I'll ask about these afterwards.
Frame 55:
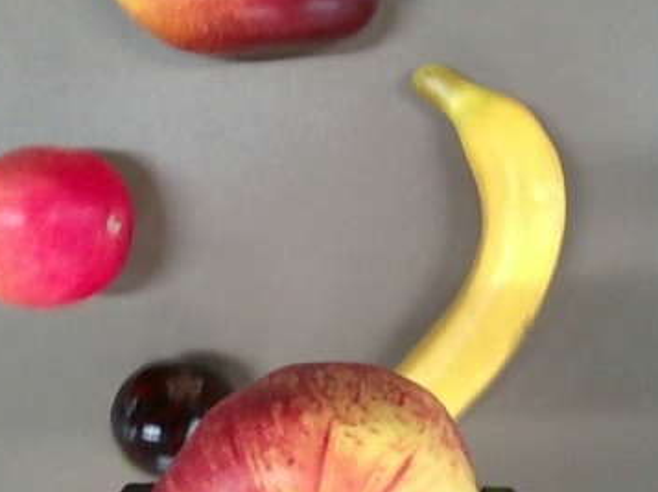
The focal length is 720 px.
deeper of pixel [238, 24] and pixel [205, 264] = Pixel [205, 264]
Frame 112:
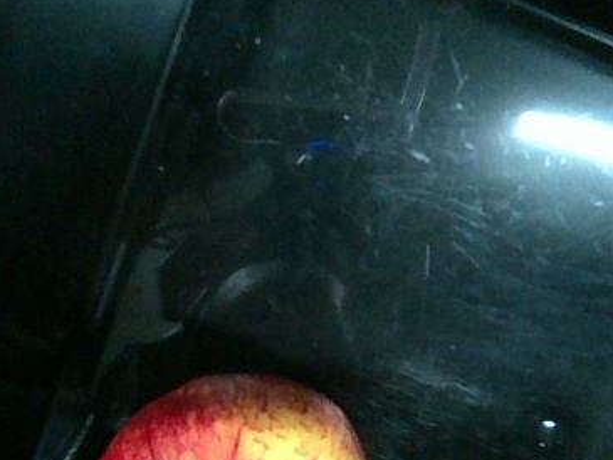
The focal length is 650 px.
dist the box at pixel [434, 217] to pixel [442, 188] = 9 mm
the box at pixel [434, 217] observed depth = 194 mm
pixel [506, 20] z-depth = 184 mm
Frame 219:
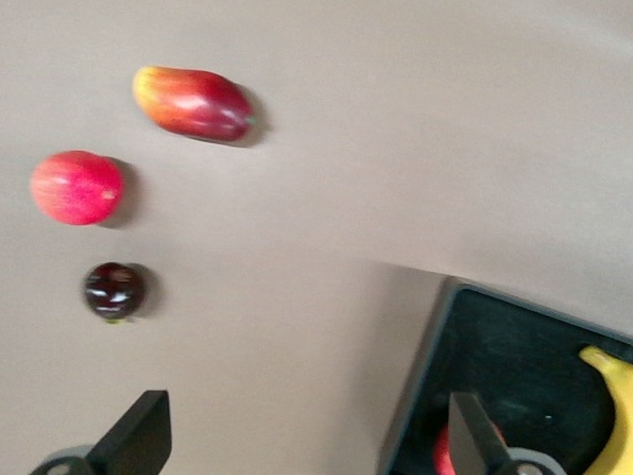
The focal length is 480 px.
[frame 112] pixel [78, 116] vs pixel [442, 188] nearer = Pixel [78, 116]
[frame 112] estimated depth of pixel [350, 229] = 195 mm
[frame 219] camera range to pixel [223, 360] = 528 mm
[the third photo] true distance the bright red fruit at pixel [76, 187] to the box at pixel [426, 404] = 416 mm
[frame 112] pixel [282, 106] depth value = 190 mm
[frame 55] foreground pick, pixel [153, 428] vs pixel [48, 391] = Pixel [153, 428]
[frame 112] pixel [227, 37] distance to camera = 187 mm
